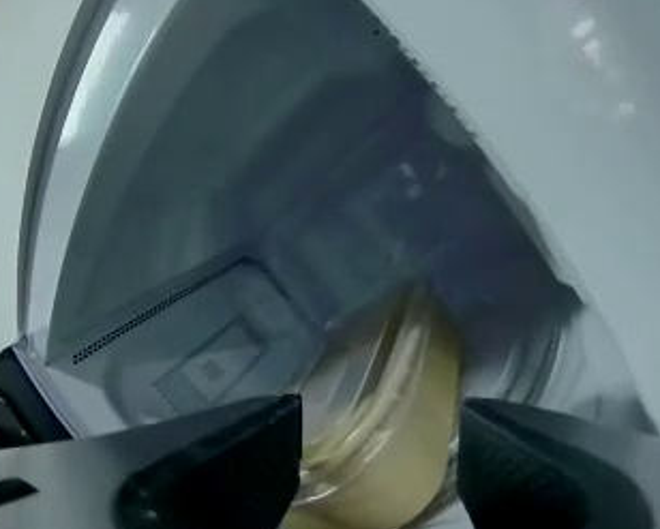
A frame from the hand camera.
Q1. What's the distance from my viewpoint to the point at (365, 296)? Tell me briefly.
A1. Close to 0.390 m.

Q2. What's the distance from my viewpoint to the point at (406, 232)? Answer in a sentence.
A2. The depth is 0.339 m.

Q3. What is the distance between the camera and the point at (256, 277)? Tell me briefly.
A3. 0.398 m or so.

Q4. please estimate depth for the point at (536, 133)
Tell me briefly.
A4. Somewhere near 0.041 m.

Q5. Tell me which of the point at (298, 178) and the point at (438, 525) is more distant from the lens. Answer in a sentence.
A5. I think the point at (298, 178).

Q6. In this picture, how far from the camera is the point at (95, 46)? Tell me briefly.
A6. Estimated at 0.070 m.

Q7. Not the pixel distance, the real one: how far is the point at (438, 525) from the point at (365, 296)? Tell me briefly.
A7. Roughly 0.293 m in a straight line.

